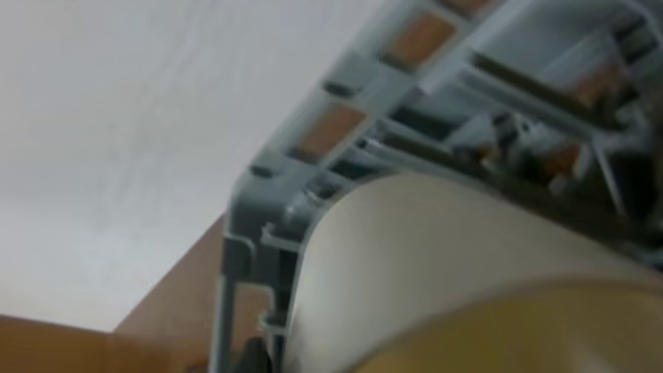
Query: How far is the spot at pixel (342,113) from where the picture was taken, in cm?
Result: 28.9
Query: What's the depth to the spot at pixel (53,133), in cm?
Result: 54.2
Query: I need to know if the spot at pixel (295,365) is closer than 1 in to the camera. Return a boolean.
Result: False
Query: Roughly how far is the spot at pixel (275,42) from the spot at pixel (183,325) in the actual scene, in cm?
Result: 46.3
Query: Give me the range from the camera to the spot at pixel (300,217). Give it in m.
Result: 0.372
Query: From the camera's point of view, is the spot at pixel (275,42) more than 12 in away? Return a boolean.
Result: True
